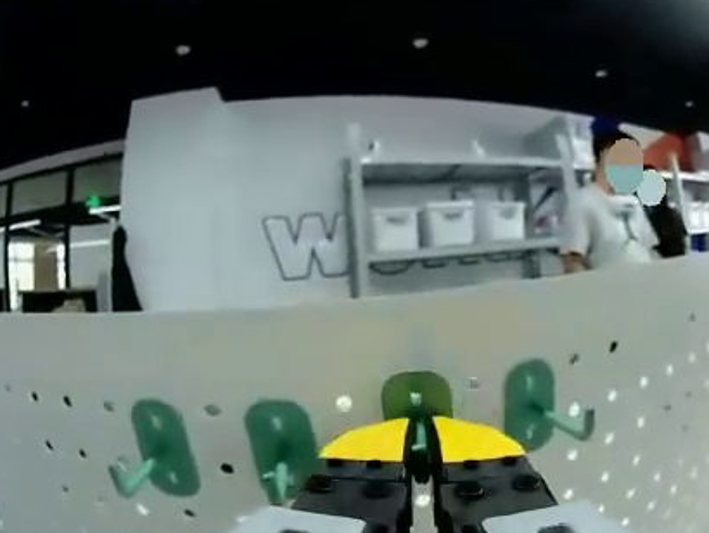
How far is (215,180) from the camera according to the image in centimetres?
249.2

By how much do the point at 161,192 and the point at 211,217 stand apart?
0.451 meters

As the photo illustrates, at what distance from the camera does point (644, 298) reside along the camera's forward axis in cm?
14.5

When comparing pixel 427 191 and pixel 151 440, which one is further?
pixel 427 191

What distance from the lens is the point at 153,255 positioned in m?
2.349

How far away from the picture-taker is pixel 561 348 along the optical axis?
0.458ft

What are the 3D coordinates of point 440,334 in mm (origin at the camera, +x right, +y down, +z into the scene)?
(32, 26, 135)

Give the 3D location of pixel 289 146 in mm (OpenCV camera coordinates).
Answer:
(-506, -887, 2636)

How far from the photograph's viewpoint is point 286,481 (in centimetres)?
12.7

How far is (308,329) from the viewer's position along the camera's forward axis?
13.1 centimetres

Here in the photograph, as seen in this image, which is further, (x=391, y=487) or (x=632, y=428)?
(x=632, y=428)

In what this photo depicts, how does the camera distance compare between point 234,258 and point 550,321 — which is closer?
point 550,321

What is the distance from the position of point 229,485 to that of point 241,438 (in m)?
0.025

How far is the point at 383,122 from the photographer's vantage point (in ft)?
8.847

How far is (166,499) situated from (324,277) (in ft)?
8.268

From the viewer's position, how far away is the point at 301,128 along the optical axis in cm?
264.6

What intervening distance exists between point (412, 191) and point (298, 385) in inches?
103.23

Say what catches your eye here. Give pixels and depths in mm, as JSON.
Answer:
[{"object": "hook", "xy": [417, 402], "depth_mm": 121}, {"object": "pegboard", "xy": [668, 395], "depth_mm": 146}]
